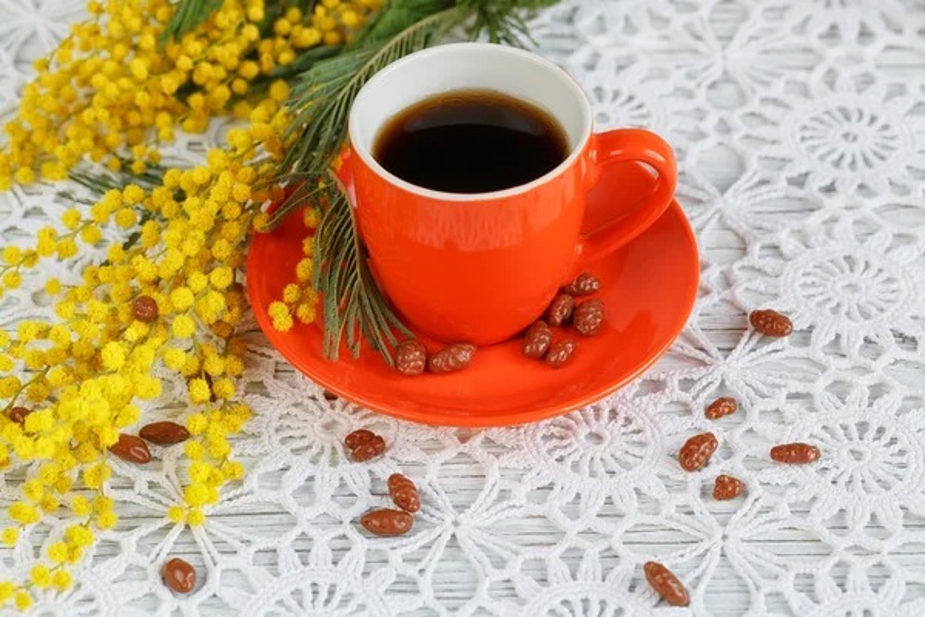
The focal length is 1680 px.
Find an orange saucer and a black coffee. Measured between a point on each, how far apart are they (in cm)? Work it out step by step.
Orange saucer: pixel (503, 367), depth ~ 56.8 cm
Black coffee: pixel (470, 142), depth ~ 57.6 cm
Difference across the image ~ 7.7 cm
Depth difference = 57.6 - 56.8 = 0.8 cm
Distance = sqrt(difference across the image**2 + depth difference**2) = sqrt(7.7**2 + 0.8**2) = 7.7 cm
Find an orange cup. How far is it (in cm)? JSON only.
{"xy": [497, 229], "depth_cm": 53.3}
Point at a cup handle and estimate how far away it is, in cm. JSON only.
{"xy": [643, 207], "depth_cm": 57.5}
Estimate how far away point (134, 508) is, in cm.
55.0
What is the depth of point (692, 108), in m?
0.682
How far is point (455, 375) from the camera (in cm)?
56.3
